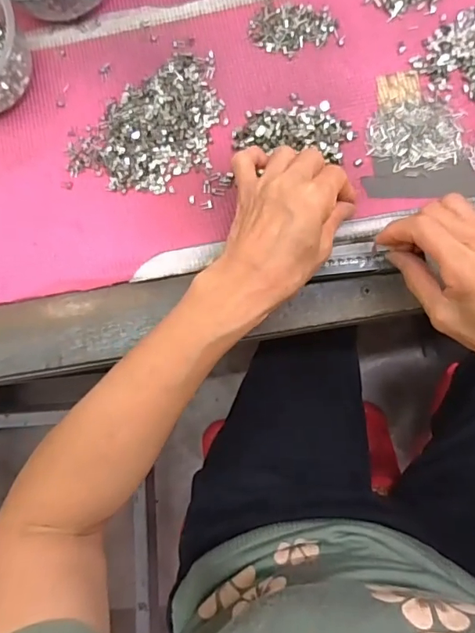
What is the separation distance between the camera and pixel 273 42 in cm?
38.5

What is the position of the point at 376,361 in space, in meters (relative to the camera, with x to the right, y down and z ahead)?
(0.313, 0.098, 1.063)

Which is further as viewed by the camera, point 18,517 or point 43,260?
point 43,260

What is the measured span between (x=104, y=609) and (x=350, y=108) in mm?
397

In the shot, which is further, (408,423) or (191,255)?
(408,423)

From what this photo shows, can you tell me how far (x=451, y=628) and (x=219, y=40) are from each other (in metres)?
0.458

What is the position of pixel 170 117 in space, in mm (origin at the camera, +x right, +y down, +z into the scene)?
(-55, -165, 382)

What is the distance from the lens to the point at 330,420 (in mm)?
586

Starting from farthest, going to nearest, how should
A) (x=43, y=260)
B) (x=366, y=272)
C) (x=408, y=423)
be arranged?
(x=408, y=423), (x=43, y=260), (x=366, y=272)

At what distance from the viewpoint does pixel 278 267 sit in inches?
12.01

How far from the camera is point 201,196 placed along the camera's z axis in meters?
0.384

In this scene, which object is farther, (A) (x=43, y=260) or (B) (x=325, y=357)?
(B) (x=325, y=357)

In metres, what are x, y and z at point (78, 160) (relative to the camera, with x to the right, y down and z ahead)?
(-0.133, -0.132, 0.395)

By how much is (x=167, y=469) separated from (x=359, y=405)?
574mm

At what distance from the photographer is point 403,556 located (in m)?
0.417

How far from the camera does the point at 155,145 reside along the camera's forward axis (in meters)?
0.385

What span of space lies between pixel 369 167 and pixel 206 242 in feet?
0.480

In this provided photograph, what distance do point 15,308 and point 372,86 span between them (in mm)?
350

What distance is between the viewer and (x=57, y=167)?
0.395 m

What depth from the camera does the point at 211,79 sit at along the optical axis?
39.1 centimetres

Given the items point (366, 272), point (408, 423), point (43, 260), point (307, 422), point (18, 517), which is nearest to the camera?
point (18, 517)

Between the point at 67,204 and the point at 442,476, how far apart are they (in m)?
0.500

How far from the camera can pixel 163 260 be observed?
38.3 cm
